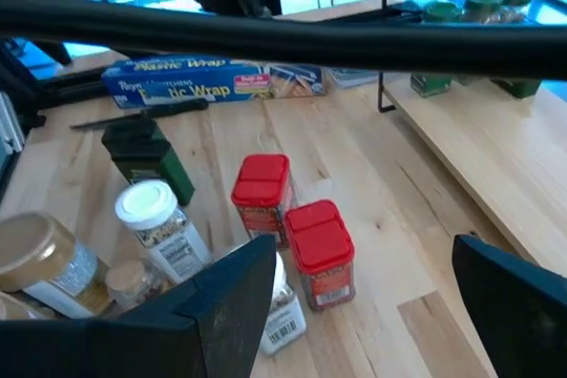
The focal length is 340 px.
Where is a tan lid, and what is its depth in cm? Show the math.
Location: (32, 240)
Opposite edges: (33, 213), (33, 282)
Size in the image = 282 - 213 = 69 px
True size ~ 5.5 cm
Depth = focal length * true size / size in the image = 340 * 5.5 / 69 = 27.1 cm
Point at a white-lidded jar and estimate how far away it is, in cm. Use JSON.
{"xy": [149, 211], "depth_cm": 26.9}
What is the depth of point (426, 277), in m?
0.333
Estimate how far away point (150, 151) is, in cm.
35.7
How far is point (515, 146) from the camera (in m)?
0.389
